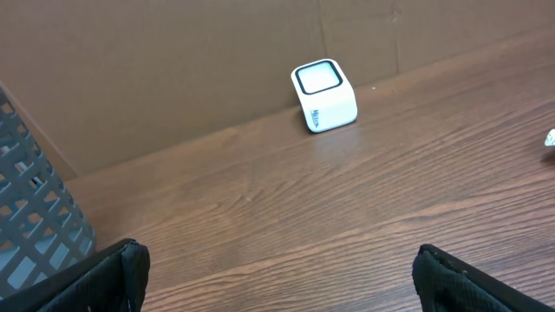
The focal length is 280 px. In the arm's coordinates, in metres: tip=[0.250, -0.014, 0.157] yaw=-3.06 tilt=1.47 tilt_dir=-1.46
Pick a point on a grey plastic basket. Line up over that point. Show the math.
Grey plastic basket: pixel (35, 216)
Spot straight below the gripper: below the image
Error right in the image ≈ -0.256 m
Error up in the image ≈ 0.132 m
Image right, in the arm's axes = (cos(yaw), sin(yaw)) = (cos(-3.06), sin(-3.06)) = (-0.997, -0.082)
Image up, in the arm's axes = (-sin(yaw), cos(yaw)) = (0.082, -0.997)
Move = error right * image right + error up * image up = -0.256 * (-0.997, -0.082) + 0.132 * (0.082, -0.997) = (0.266, -0.111) m
Goal = tip + move = (0.250, -0.014) + (0.266, -0.111) = (0.516, -0.125) m
Distance to move = sqrt(0.266^2 + (-0.111)^2) = 0.288 m
Lined up already (within 0.02 m)? 0.288 >= 0.02, so no
